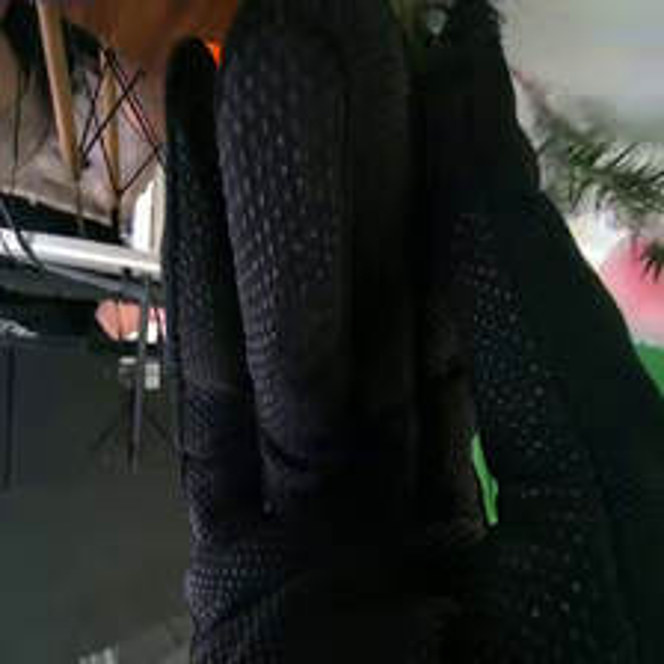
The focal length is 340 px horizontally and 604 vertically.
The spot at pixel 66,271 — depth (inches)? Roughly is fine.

22 inches

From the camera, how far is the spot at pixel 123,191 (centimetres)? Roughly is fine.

86 centimetres

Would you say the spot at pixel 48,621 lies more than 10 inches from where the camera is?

yes

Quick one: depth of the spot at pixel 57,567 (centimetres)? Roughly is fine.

62 centimetres

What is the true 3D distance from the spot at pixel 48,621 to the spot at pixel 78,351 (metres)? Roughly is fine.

0.28 metres

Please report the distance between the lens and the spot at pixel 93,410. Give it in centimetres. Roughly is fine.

65 centimetres

